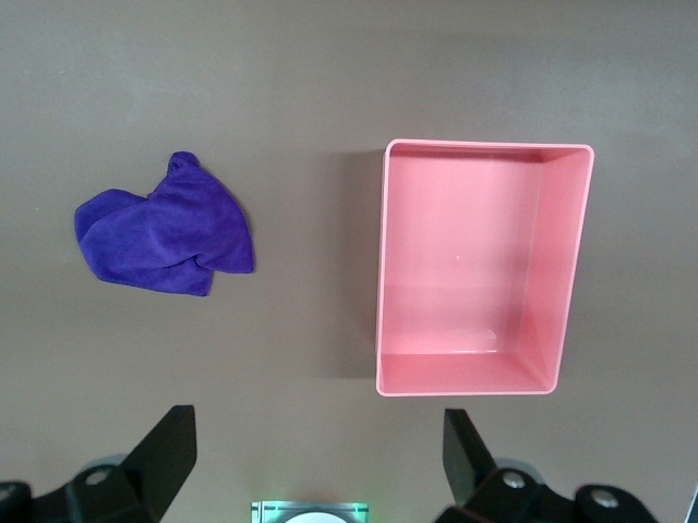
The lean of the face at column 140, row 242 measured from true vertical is 71°.
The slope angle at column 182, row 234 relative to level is 4°.
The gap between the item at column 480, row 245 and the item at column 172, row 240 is 169 mm.
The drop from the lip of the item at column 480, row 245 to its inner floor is 92 mm.
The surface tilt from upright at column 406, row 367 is 2°.
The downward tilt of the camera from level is 75°.
